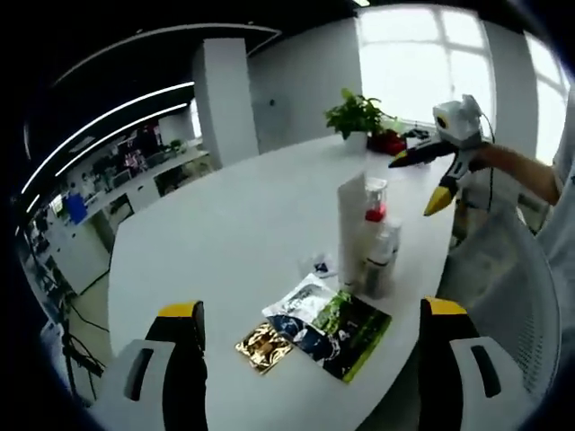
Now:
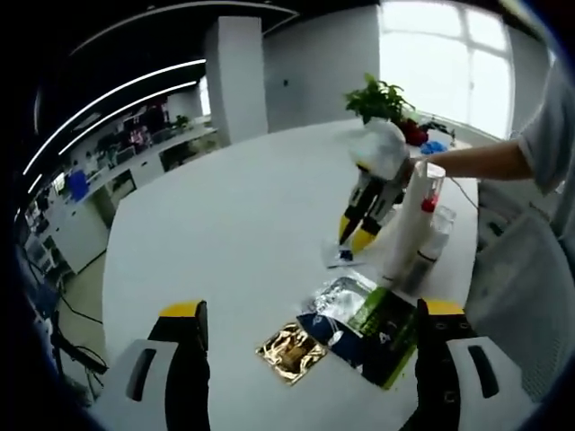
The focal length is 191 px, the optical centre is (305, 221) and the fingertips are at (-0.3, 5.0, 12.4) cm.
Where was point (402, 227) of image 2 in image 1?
[346, 237]
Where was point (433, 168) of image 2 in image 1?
[375, 181]
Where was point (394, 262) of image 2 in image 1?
[348, 269]
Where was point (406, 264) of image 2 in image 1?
[361, 270]
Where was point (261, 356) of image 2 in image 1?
[239, 350]
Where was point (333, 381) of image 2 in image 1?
[299, 373]
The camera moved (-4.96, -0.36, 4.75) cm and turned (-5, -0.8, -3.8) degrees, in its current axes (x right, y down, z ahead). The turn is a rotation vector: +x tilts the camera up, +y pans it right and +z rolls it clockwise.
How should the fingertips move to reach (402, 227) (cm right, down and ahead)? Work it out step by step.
In image 1: (346, 237)
Lens distortion: too large to triangulate
Depth by eye ≈ 17.3 cm
Right of the camera ≈ 9.6 cm
Down from the camera ≈ 0.6 cm
Offset = (right, down, depth) - fingertips = (9.6, 0.6, 17.3) - (-0.3, 5.0, 12.4) = (9.9, -4.4, 4.9) cm
If I closed now, would that point be between the fingertips? no
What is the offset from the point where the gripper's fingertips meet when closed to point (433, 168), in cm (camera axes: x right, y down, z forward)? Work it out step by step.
In image 1: (375, 181)
Lens distortion: too large to triangulate
Depth by eye ≈ 18.4 cm
Right of the camera ≈ 15.2 cm
Down from the camera ≈ -6.4 cm
Offset = (right, down, depth) - fingertips = (15.2, -6.4, 18.4) - (-0.3, 5.0, 12.4) = (15.5, -11.4, 6.0) cm
If I closed now, would that point be between the fingertips? no
